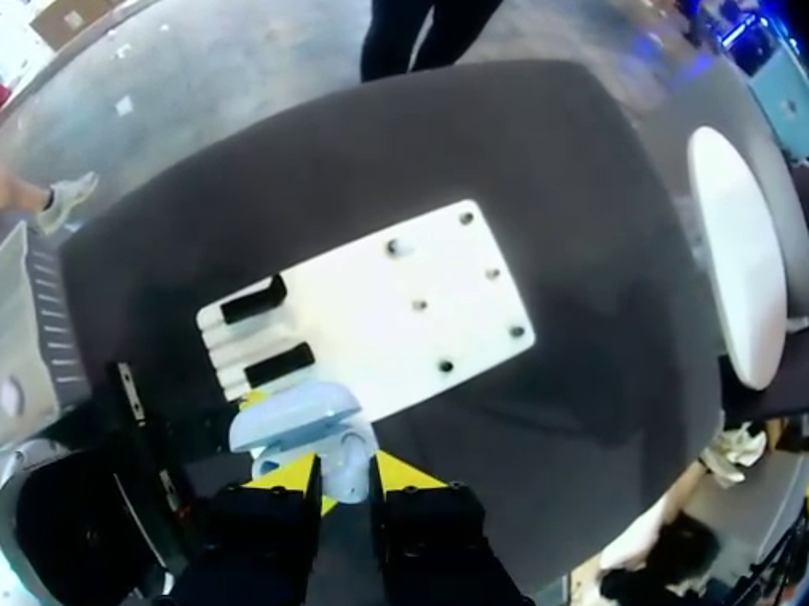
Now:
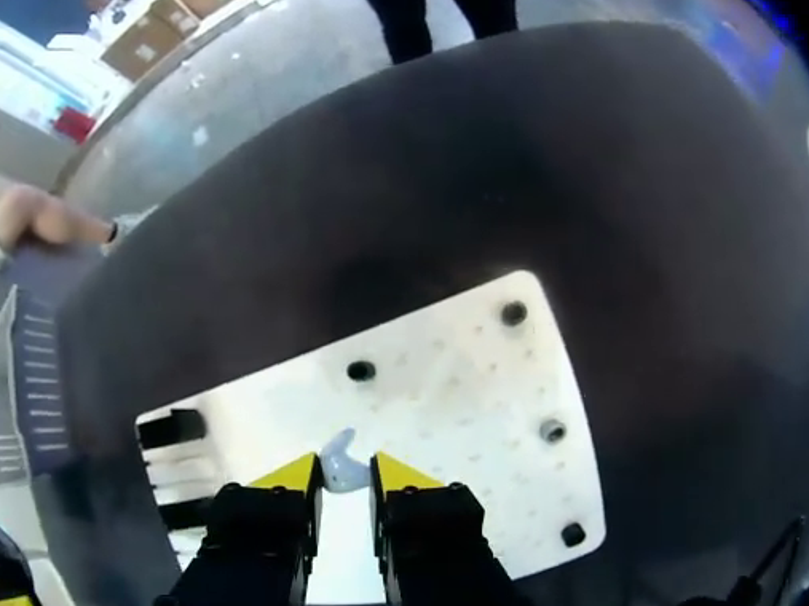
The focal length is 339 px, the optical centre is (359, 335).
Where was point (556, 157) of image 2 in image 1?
[486, 147]
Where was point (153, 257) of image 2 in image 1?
[204, 187]
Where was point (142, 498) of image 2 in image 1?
[196, 387]
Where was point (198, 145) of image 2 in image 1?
[122, 116]
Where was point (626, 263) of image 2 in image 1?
[522, 202]
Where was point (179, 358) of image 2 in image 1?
[245, 256]
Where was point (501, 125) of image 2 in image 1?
[457, 127]
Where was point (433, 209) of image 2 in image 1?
[422, 169]
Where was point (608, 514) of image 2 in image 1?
[532, 326]
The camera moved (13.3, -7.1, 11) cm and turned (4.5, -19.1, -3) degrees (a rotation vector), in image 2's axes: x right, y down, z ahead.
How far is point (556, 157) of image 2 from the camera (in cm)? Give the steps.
Same point in image 1: (486, 147)
Lens distortion: too large to triangulate
Depth by eye ≈ 15.4 cm
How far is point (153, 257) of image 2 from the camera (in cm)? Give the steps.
Same point in image 1: (204, 187)
Lens distortion: too large to triangulate
Depth by eye ≈ 24.9 cm
